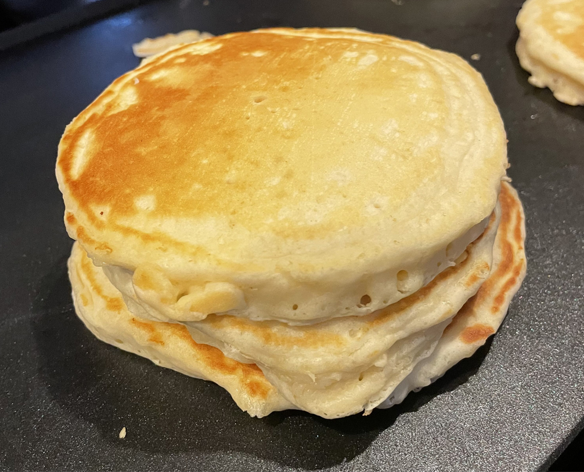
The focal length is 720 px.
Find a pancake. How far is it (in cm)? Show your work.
Position in the image: (251, 379)
Edge pixels: (100, 337), (503, 316)
Size in pixels = √((503 - 100)² + (337 - 316)²) = 404 px
True size ≈ 11.8 cm
Distance from the camera = focal length × true size / size in pixels = 720 × 11.8 / 404 = 21.0 cm
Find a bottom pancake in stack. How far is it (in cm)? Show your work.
Position in the image: (335, 343)
Edge pixels: (97, 336), (507, 308)
Size in pixels = √((507 - 97)² + (336 - 308)²) = 411 px
True size ≈ 11.1 cm
Distance from the camera = focal length × true size / size in pixels = 720 × 11.1 / 411 = 19.4 cm
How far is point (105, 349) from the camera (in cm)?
22.9
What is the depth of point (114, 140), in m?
0.21
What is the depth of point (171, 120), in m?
0.21
